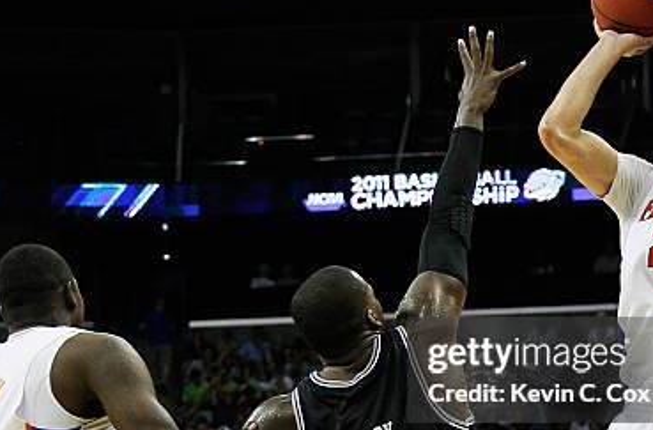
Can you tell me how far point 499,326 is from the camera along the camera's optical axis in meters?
21.2

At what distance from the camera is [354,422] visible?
4.51 metres

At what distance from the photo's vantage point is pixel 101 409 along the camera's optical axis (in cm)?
433

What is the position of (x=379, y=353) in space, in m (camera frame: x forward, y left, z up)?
(4.59, -0.16, -0.41)

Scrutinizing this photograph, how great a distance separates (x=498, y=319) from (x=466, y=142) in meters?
16.5

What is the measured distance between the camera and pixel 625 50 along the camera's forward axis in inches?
212

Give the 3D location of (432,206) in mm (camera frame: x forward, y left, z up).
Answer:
(5088, -353, 29)

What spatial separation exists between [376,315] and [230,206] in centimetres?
1792

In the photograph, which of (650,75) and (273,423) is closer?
(273,423)

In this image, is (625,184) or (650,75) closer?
(625,184)

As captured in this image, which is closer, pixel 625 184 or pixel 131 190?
pixel 625 184

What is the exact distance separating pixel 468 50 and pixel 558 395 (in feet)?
43.3

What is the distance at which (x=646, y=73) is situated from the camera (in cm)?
2250

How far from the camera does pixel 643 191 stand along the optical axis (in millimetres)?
5367

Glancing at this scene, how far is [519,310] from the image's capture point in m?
21.8

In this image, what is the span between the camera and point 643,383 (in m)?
5.11

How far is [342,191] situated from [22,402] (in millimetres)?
18065

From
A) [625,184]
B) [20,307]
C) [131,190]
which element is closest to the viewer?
[20,307]

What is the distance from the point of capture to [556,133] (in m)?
5.26

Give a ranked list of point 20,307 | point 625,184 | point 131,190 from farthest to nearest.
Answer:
point 131,190
point 625,184
point 20,307

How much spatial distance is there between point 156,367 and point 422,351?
57.3ft

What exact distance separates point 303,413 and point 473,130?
1.22m

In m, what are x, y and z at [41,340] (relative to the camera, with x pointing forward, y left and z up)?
(4.36, 0.81, -0.36)
